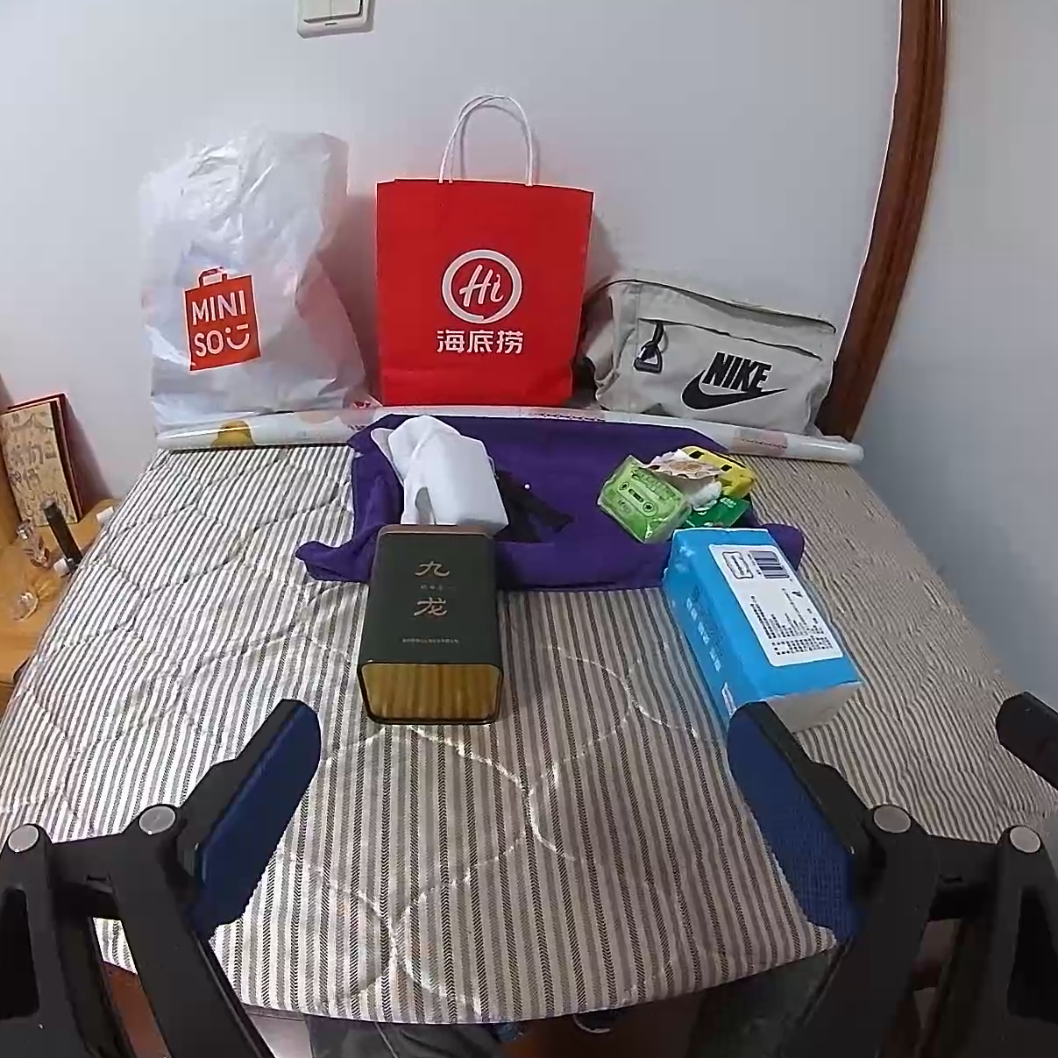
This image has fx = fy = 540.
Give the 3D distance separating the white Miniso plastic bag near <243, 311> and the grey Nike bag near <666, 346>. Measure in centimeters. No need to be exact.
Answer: 47 cm
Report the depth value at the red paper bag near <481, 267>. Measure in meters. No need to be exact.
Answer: 0.51 m
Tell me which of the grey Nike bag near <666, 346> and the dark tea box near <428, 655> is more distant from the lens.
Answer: The grey Nike bag
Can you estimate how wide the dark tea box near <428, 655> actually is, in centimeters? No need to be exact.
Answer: 8 cm
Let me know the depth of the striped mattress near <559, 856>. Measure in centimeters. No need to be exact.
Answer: 26 cm
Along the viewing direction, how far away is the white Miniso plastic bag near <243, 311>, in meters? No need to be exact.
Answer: 0.44 m
